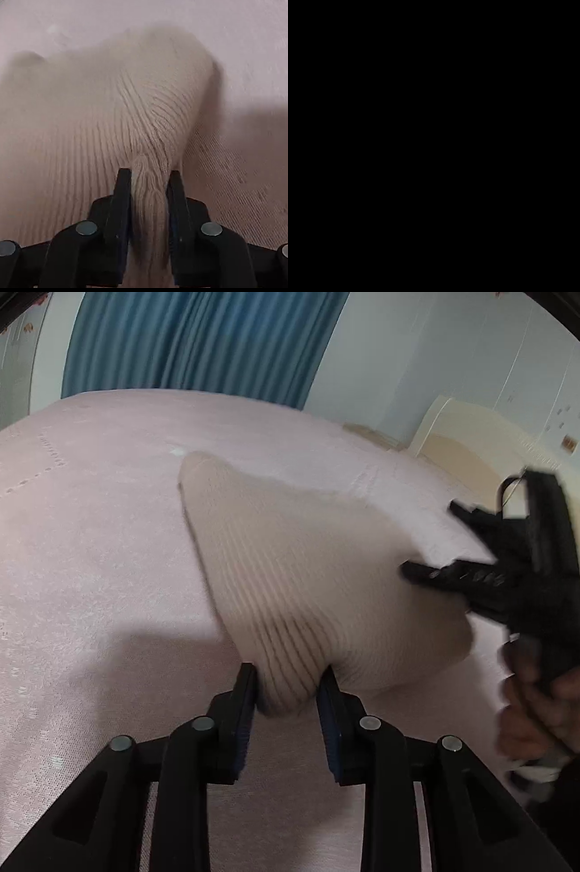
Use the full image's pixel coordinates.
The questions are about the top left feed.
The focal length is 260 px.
- the spot at (190, 174) camera distance: 0.166 meters.
- farther one between the spot at (263, 255) and the spot at (284, 148): The spot at (284, 148).
- real distance the spot at (138, 3) to the spot at (174, 258): 0.335 meters.
- farther of the spot at (174, 258) and the spot at (138, 3): The spot at (138, 3).
- the spot at (49, 256) depth value: 0.066 meters.
- depth to the spot at (266, 197): 0.137 meters.
